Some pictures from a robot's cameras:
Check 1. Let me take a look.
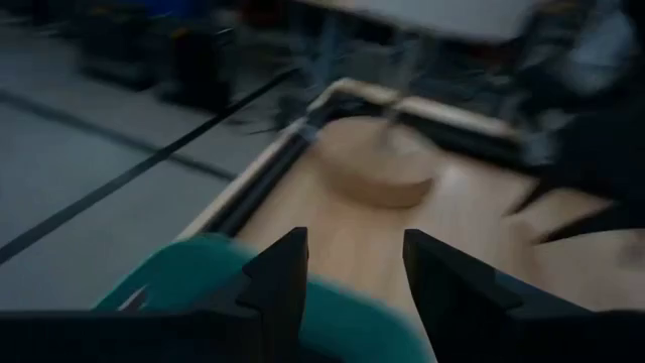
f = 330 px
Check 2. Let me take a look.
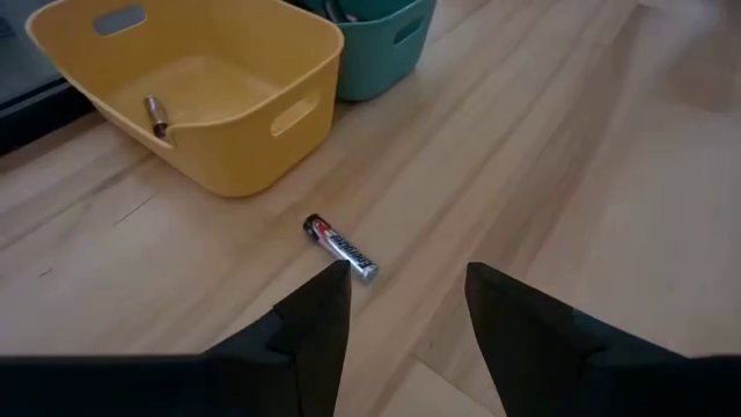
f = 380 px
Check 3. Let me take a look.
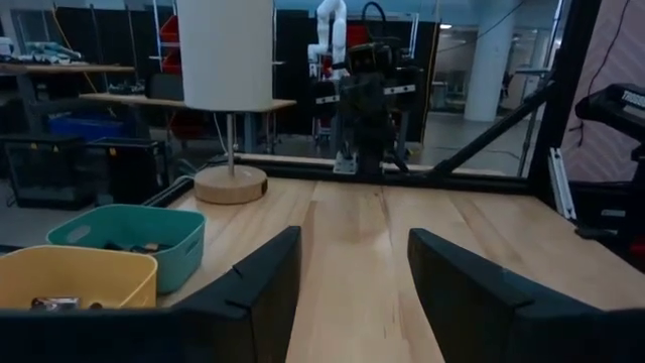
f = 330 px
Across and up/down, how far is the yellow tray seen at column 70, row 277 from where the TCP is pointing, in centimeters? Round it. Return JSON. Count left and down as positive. {"left_cm": 28, "down_cm": 15}
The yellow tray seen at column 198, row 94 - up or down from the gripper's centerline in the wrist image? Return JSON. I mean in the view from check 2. {"value": "up"}
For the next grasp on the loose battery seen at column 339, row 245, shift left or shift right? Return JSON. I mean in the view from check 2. {"value": "left"}
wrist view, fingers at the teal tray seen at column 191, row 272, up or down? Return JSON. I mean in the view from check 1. {"value": "down"}
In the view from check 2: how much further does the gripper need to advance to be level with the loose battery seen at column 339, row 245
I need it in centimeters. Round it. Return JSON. {"value_cm": 7}
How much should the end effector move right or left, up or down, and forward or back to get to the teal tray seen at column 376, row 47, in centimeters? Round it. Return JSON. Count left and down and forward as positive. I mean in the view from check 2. {"left_cm": 1, "down_cm": -7, "forward_cm": 14}
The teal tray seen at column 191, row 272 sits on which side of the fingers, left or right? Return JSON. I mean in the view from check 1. {"value": "left"}
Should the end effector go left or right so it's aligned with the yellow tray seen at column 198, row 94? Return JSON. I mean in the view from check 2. {"value": "left"}
